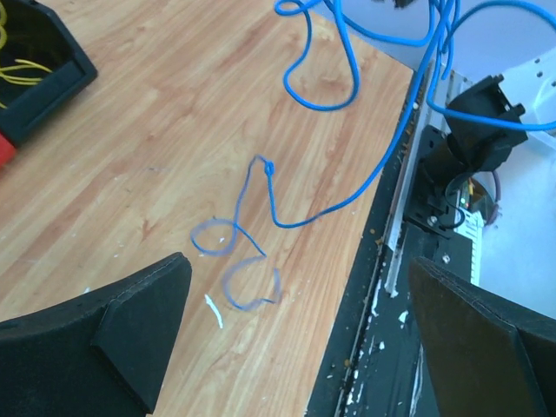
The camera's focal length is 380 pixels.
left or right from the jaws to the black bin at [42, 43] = Left
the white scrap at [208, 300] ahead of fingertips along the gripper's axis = 0.07 m
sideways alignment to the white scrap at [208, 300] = Left 0.08 m
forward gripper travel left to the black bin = 0.28 m
